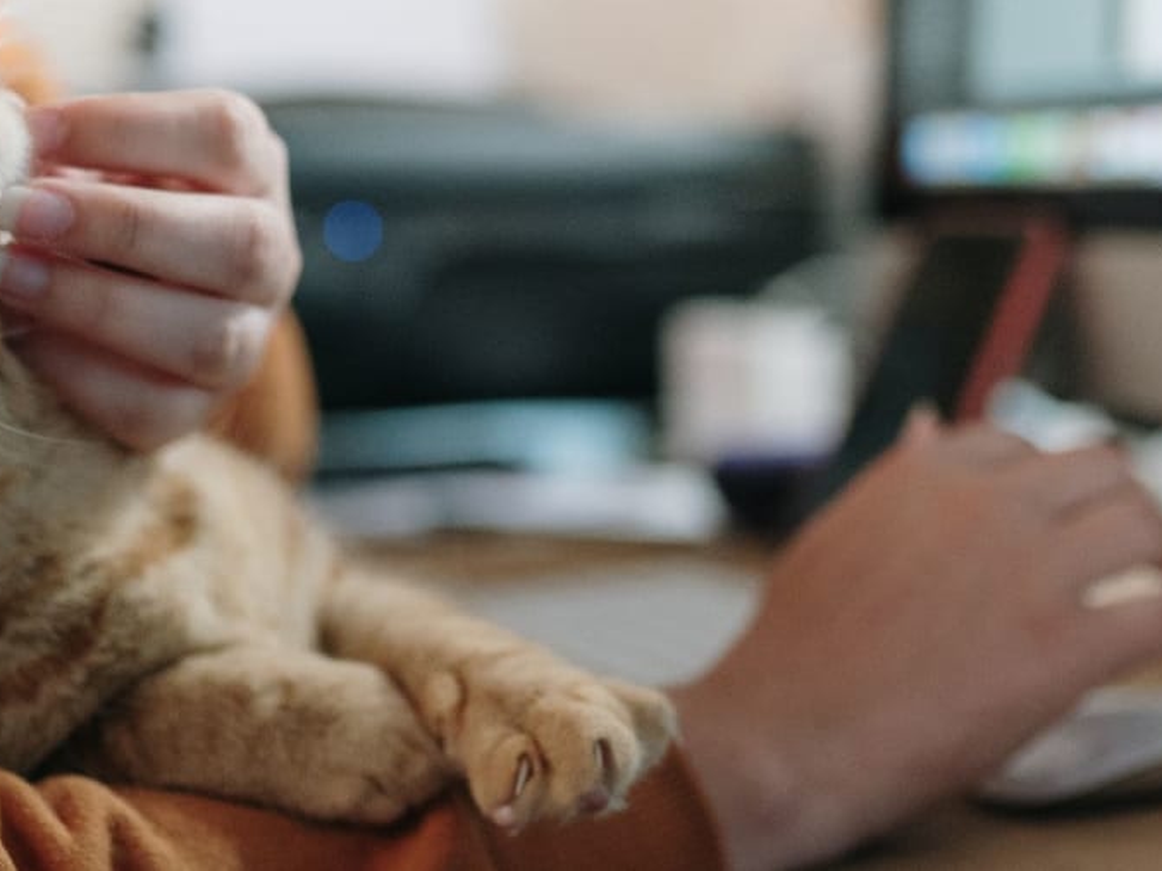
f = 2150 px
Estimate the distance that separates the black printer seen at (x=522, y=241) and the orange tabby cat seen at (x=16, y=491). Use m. Estimated: 0.628 meters.
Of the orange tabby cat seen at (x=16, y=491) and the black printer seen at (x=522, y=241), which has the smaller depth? The orange tabby cat is in front.
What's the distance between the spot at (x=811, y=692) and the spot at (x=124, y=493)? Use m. 0.196 meters or so.
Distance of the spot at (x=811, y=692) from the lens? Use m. The depth is 0.581 meters.
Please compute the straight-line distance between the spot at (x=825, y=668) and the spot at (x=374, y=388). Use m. Best guess: 0.599 meters.
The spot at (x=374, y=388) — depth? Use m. 1.173 meters.
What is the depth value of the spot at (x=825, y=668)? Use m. Estimated at 0.588 meters.
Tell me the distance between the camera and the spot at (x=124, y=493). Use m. Maybe 0.602 meters.
